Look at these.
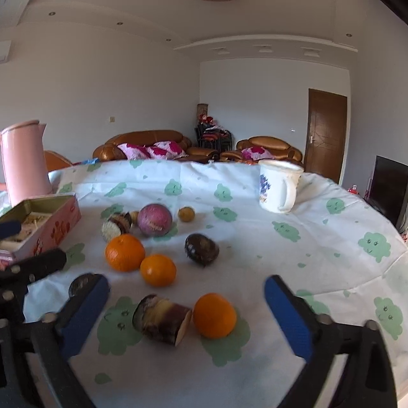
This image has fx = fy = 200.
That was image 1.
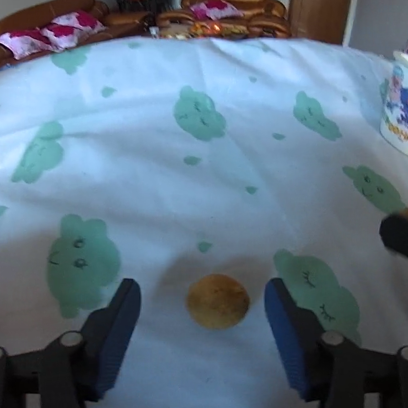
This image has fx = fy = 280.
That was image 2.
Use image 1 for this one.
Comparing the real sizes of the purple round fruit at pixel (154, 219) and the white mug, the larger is the white mug.
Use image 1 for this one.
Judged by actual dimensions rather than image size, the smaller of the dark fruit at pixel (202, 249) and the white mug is the dark fruit.
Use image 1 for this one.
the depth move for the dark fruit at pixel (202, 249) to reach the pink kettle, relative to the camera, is farther
